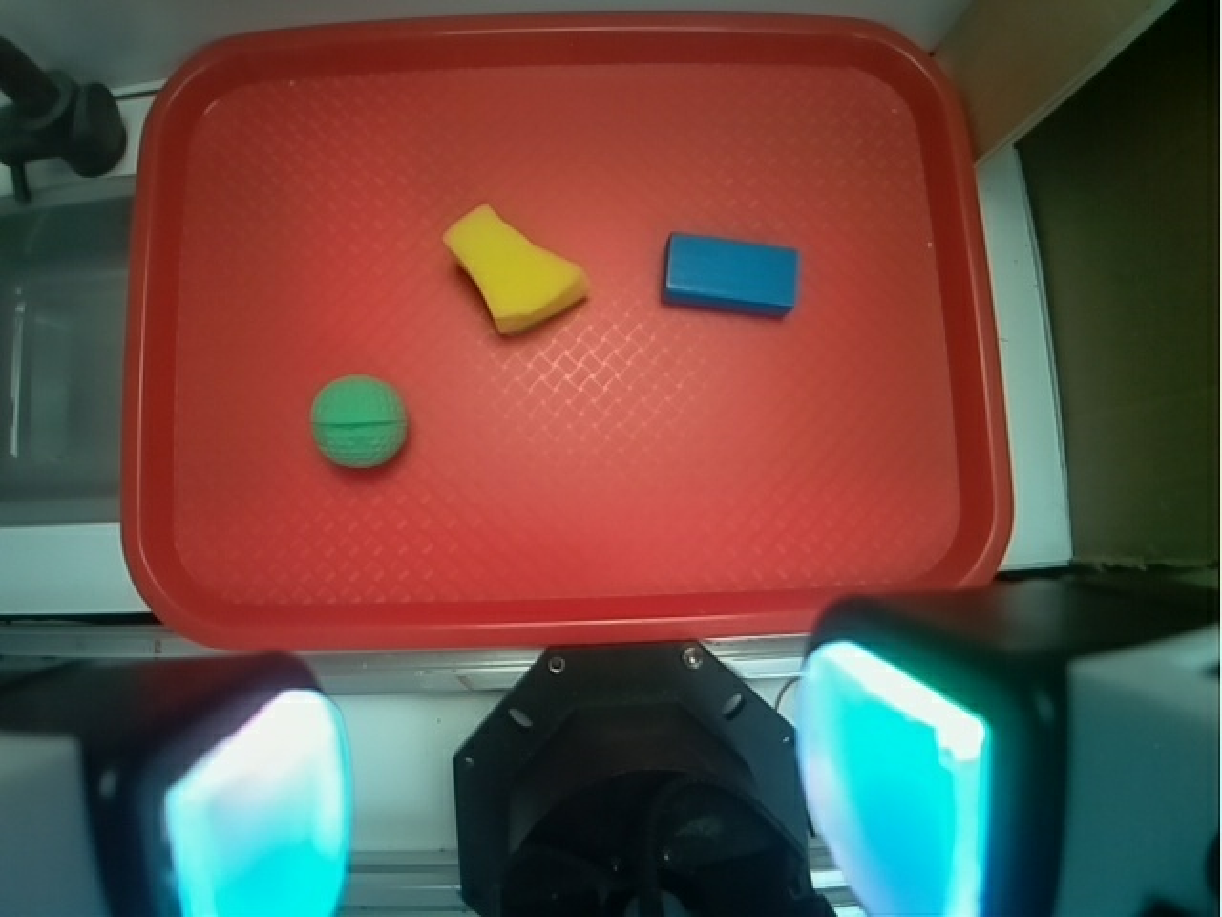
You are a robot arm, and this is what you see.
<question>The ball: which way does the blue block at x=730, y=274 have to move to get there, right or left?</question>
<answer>Left</answer>
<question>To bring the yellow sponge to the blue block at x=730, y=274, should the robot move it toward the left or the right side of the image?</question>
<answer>Right</answer>
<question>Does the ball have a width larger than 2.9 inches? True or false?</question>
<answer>False</answer>
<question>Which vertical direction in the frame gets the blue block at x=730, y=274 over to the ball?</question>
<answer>Down</answer>
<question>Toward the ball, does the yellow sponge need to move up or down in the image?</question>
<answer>Down</answer>
